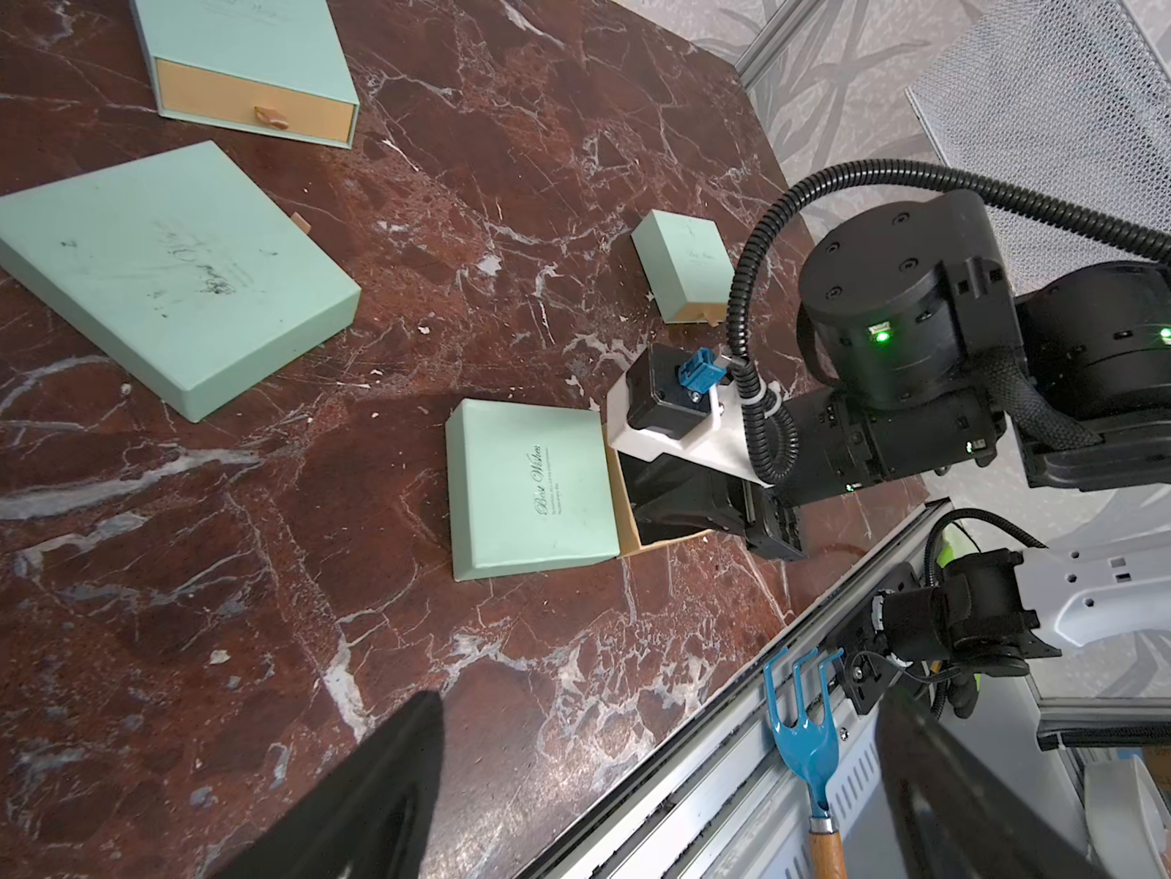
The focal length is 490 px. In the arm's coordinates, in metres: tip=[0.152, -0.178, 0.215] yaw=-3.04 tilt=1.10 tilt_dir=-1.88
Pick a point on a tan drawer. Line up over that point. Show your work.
Tan drawer: pixel (200, 93)
Spot straight below the gripper: (394, 719)
Error right in the picture ≈ -0.166 m
Error up in the picture ≈ 0.274 m
Picture right, in the arm's axes = (cos(yaw), sin(yaw)) = (cos(-3.04), sin(-3.04)) = (-0.995, -0.101)
Picture up, in the arm's axes = (-sin(yaw), cos(yaw)) = (0.101, -0.995)
Move = error right · picture right + error up · picture up = -0.166 · (-0.995, -0.101) + 0.274 · (0.101, -0.995) = (0.193, -0.256) m
New position = tip + move = (0.152, -0.178) + (0.193, -0.256) = (0.345, -0.434) m
Distance to move = √(0.193² + (-0.256)²) = 0.321 m
Already lined up (within 0.02 m)? 0.321 ≥ 0.02, so no
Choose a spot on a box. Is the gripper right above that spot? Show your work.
Box: pixel (249, 68)
Spot straight below the gripper: (394, 719)
Error right in the picture ≈ -0.150 m
Error up in the picture ≈ 0.290 m
Picture right, in the arm's axes = (cos(yaw), sin(yaw)) = (cos(-3.04), sin(-3.04)) = (-0.995, -0.101)
Picture up, in the arm's axes = (-sin(yaw), cos(yaw)) = (0.101, -0.995)
Move = error right · picture right + error up · picture up = -0.150 · (-0.995, -0.101) + 0.290 · (0.101, -0.995) = (0.179, -0.273) m
New position = tip + move = (0.152, -0.178) + (0.179, -0.273) = (0.331, -0.451) m
Distance to move = √(0.179² + (-0.273)²) = 0.326 m
Lined up (within 0.02 m)? 0.326 ≥ 0.02, so no
